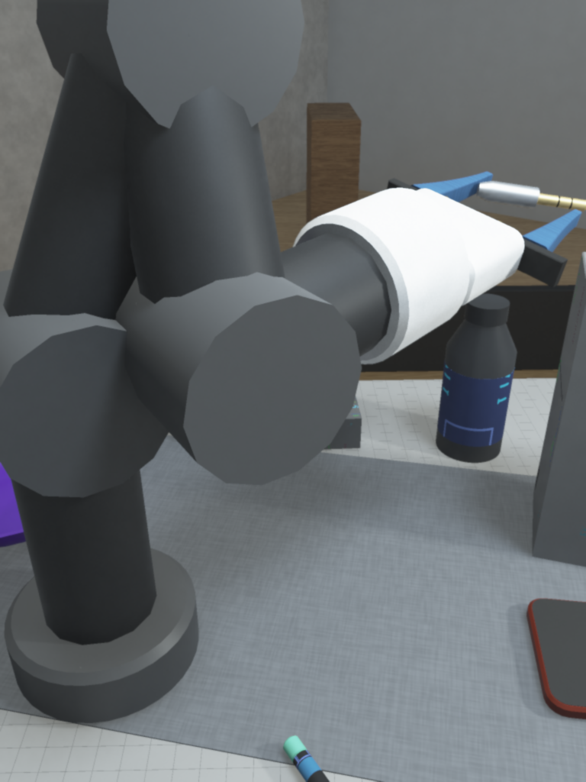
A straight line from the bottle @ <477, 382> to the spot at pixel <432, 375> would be 165.4 centimetres long.
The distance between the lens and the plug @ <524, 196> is 41.7 centimetres.
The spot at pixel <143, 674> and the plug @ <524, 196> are 33.5 centimetres apart.
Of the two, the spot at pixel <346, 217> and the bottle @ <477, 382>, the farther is the bottle @ <477, 382>.
